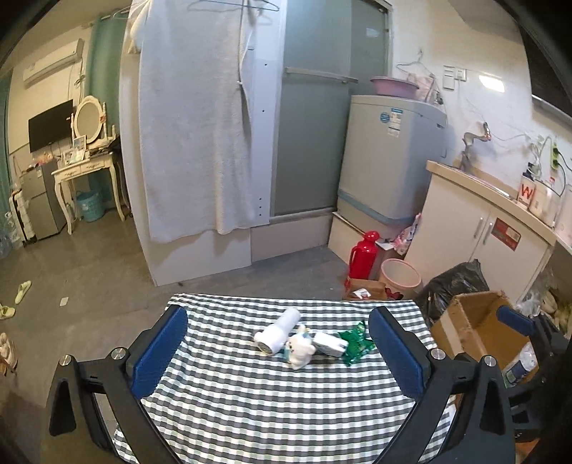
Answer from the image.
The camera depth at the surface at (210,282) is 1.23 meters.
The surface at (313,161) is at a depth of 1.23 meters.
Compared with the surface at (236,74), the surface at (326,225) is farther from the lens by 0.80 meters.
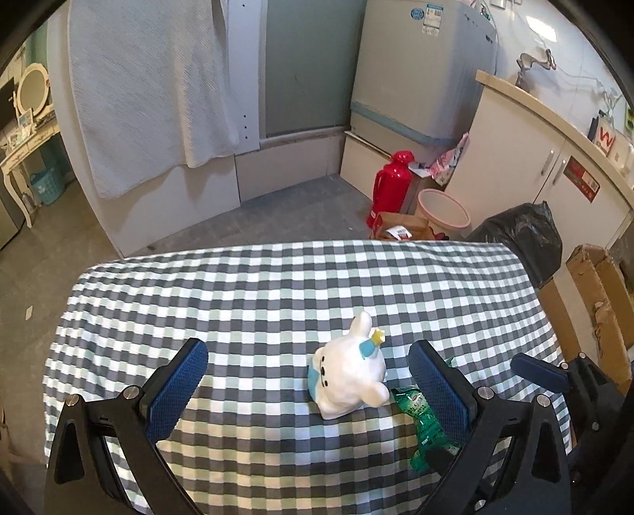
The camera depth at the surface at (149,421) is 0.06 meters.
The surface at (107,209) is at a depth of 0.67 meters.
